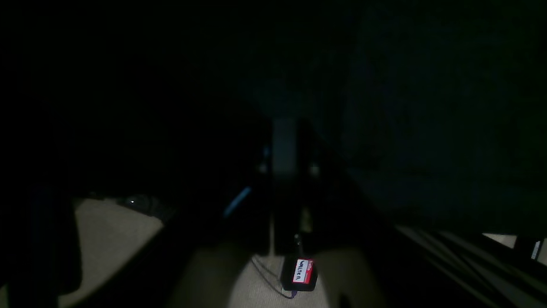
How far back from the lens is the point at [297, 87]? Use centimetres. Somewhere near 12.0 centimetres.
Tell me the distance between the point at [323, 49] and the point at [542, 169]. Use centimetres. They're about 13.0 centimetres apart.
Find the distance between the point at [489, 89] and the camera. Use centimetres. 13.9 centimetres or so.
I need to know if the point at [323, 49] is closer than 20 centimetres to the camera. yes
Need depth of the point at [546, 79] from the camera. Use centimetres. Somewhere near 14.5 centimetres.
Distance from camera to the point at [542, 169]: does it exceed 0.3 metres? no
